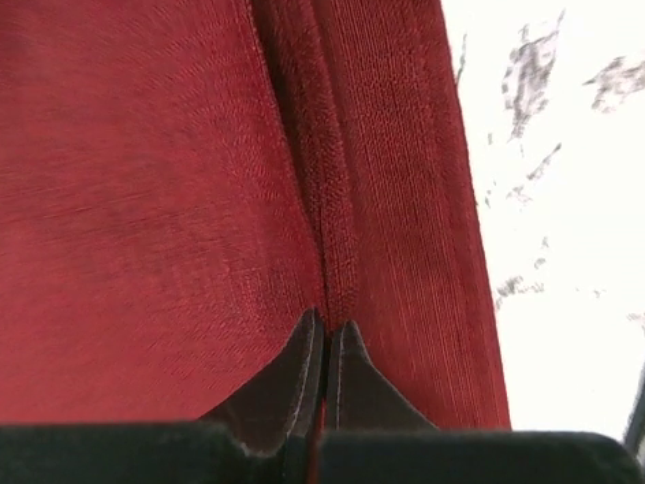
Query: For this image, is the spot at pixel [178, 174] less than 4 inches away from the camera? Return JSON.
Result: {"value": false}
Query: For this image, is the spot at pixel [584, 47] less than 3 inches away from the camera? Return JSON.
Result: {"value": false}
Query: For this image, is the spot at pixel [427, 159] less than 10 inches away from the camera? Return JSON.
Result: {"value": true}
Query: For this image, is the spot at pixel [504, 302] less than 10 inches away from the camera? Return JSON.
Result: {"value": true}
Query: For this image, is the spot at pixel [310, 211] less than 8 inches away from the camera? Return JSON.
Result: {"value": true}
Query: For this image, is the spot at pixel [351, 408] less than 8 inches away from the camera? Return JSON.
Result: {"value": true}
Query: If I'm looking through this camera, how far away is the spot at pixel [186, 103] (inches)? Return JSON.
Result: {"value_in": 5.8}
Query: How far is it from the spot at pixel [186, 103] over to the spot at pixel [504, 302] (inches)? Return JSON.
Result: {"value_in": 4.6}
